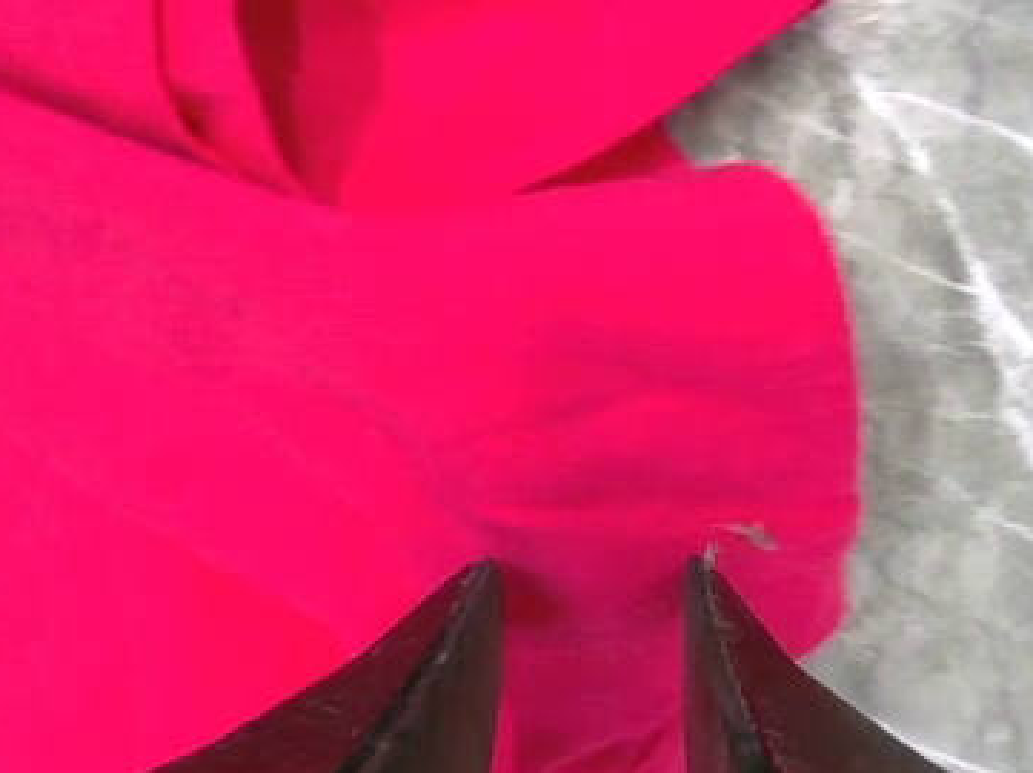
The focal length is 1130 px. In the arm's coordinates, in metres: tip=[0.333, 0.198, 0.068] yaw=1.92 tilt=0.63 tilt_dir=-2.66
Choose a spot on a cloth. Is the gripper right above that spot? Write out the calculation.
Cloth: at (207, 250)
Where the gripper would land: (601, 551)
Offset right in the image: about -0.054 m
Offset up in the image: about 0.044 m
Image right, in the arm's axes = (cos(yaw), sin(yaw)) = (cos(1.92), sin(1.92)) = (-0.342, 0.940)
Image up, in the arm's axes = (-sin(yaw), cos(yaw)) = (-0.940, -0.342)
Move = offset right * image right + offset up * image up = -0.054 * (-0.342, 0.940) + 0.044 * (-0.940, -0.342) = (-0.023, -0.066) m
Goal = tip + move = (0.333, 0.198) + (-0.023, -0.066) = (0.310, 0.132) m
Length of the move = sqrt((-0.023)^2 + (-0.066)^2) = 0.070 m
Lined up (within 0.02 m)? 0.070 >= 0.02, so no
